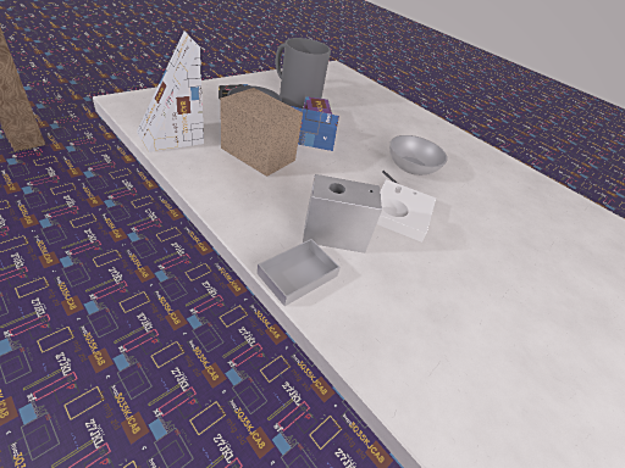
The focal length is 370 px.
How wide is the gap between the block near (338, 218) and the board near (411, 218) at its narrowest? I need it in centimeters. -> roughly 1.9cm
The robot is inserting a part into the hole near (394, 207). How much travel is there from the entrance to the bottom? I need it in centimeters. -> roughly 1.6cm
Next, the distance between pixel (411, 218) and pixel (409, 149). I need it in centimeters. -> roughly 20.5cm
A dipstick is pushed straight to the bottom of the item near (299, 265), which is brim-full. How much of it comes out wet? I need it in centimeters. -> roughly 1.5cm
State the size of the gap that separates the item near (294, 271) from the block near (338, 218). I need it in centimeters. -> roughly 0.8cm
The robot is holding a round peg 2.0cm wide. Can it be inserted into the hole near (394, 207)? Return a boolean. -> true
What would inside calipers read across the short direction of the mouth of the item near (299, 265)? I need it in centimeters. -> roughly 5.0cm
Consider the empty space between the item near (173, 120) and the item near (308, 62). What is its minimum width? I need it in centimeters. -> roughly 20.6cm
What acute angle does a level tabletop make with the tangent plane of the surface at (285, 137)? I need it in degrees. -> roughly 90 degrees
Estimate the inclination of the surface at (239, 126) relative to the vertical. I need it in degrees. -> roughly 0 degrees
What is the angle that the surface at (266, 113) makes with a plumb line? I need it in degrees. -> roughly 89 degrees
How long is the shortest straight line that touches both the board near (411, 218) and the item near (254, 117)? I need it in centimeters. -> roughly 14.7cm
